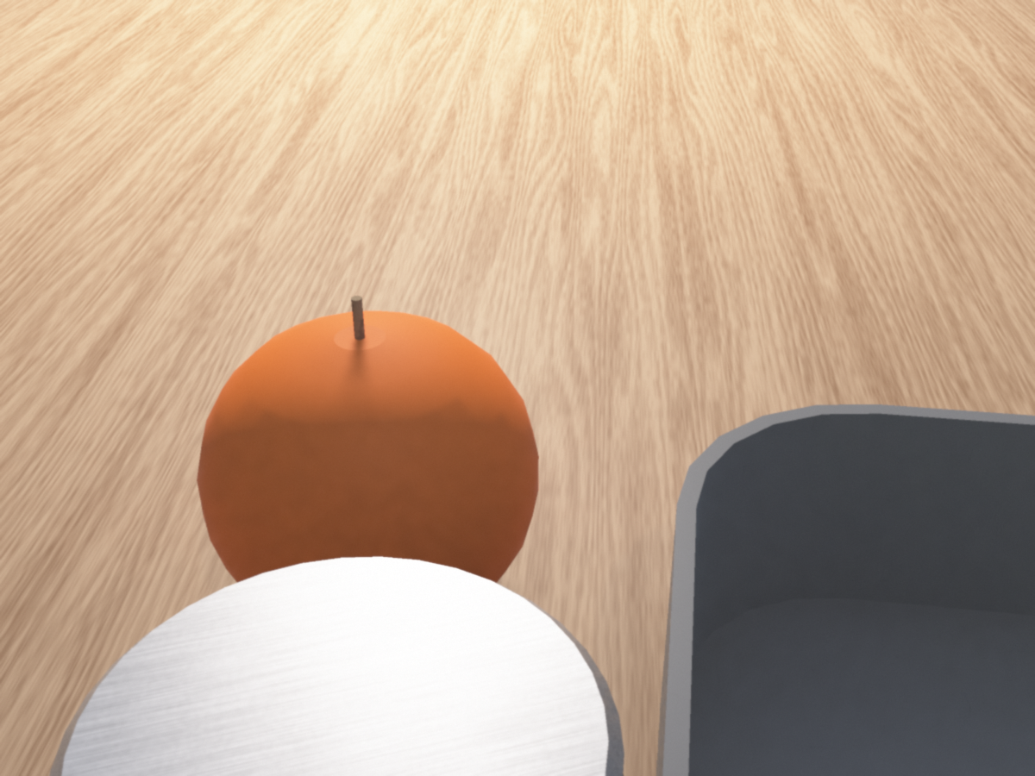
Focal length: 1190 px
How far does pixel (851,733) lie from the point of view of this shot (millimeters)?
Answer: 269 mm
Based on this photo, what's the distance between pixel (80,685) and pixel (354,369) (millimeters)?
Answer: 104 mm
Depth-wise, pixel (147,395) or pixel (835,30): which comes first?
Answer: pixel (147,395)
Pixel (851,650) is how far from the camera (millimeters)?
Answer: 291 mm
